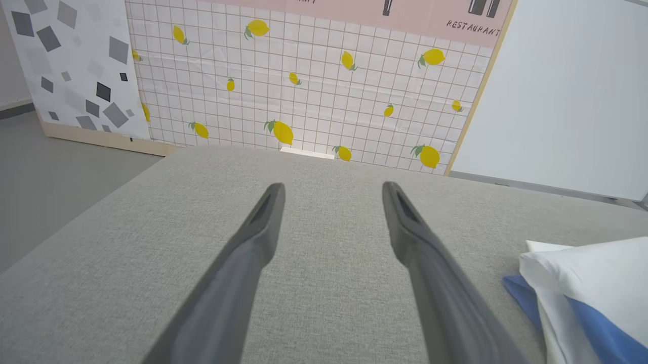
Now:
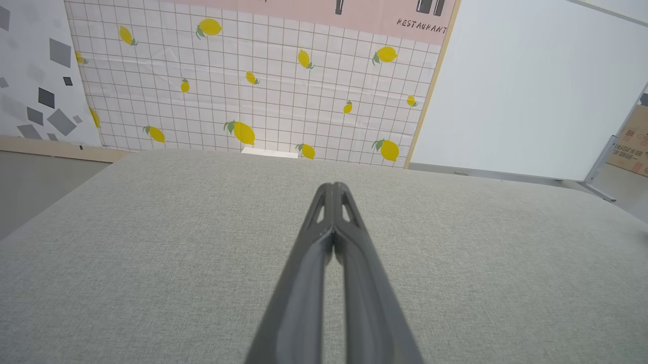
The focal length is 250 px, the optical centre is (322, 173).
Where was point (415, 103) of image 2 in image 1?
[460, 108]
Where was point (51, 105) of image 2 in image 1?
[108, 99]
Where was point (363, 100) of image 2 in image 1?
[405, 103]
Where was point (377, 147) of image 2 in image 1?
[417, 153]
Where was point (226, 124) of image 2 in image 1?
[266, 123]
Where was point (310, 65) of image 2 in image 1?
[353, 67]
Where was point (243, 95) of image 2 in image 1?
[285, 96]
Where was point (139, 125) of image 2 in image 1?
[185, 120]
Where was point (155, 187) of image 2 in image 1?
[209, 182]
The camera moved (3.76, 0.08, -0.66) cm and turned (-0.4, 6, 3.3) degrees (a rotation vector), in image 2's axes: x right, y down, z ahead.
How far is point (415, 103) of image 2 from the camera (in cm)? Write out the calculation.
Match in image 1: (460, 108)
Lens distortion: small
With the camera's turn undone = (460, 108) rotated by (0.4, -6, -3.3) degrees = (424, 103)
Shift in x = 424 - 415 = 9 px, too small to triangulate
Estimated depth ≈ 94.4 cm
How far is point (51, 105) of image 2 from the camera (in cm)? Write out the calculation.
Match in image 1: (108, 99)
Lens distortion: too large to triangulate
Estimated depth ≈ 89.8 cm
